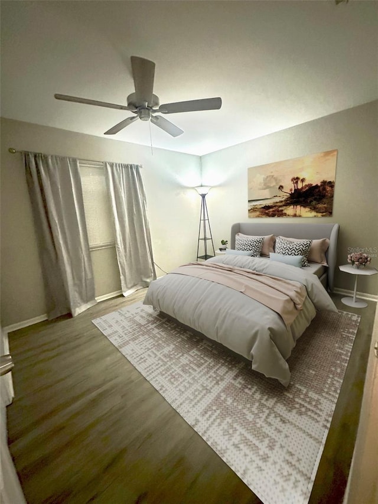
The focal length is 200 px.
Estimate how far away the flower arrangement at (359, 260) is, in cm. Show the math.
Edges: (347, 260), (371, 260)
Actual size ~ 30.2 cm
Size in pixels = 371 - 347 = 24 px
Depth = focal length * actual size / size in pixels = 200 * 30.2 / 24 = 251.7 cm
